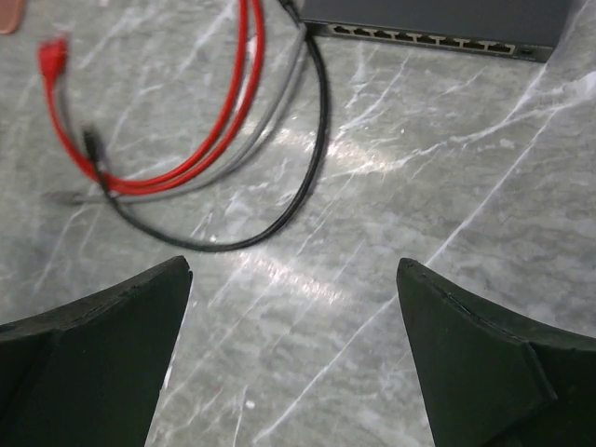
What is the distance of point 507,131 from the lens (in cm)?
23.0

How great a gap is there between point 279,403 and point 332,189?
17.7 centimetres

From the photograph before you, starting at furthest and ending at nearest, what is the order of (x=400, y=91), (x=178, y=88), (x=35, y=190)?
(x=35, y=190)
(x=178, y=88)
(x=400, y=91)

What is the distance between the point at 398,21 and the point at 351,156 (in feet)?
0.298

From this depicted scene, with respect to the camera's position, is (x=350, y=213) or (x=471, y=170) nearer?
(x=471, y=170)

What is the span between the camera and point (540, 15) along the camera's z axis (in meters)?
0.201

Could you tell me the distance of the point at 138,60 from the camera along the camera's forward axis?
0.338 metres

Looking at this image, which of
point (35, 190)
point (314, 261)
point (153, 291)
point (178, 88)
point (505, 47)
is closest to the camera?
point (153, 291)

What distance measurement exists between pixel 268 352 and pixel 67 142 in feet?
0.945

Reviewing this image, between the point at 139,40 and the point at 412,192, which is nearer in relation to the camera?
the point at 412,192

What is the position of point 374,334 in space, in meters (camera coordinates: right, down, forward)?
(0.051, 0.082, 0.265)

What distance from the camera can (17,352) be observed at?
0.062 metres

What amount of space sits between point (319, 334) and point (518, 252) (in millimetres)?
149

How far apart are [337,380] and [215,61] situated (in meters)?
0.275

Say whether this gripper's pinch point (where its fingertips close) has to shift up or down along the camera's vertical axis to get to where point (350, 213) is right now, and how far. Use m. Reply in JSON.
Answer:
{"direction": "up", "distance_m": 0.024}

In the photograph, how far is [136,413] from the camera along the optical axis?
104mm

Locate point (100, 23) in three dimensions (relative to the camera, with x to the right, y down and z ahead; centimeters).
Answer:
(-20.0, -19.3, 35.4)

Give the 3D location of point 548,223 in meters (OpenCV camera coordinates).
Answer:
(0.150, 0.001, 0.224)

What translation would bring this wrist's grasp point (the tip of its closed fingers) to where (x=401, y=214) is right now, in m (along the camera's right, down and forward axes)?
(0.073, -0.023, 0.106)

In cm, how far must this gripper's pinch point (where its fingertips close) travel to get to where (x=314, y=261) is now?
13.2

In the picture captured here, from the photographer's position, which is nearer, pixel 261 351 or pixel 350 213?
pixel 350 213

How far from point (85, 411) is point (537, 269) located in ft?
0.798

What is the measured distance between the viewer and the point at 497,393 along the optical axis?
2.80 inches

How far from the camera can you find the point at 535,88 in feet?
0.735

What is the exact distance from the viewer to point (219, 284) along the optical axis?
31.3cm

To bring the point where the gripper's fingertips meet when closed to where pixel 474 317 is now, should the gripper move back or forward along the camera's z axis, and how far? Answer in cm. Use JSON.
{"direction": "back", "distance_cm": 6.4}

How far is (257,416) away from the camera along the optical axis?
30.3 cm
